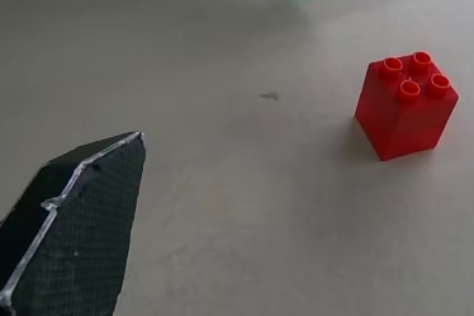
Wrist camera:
**How much is the width of the red cube at (407, 102)?**
4.8 cm

**What depth would a depth sensor at the camera report for the red cube at (407, 102)?**
21.0 cm

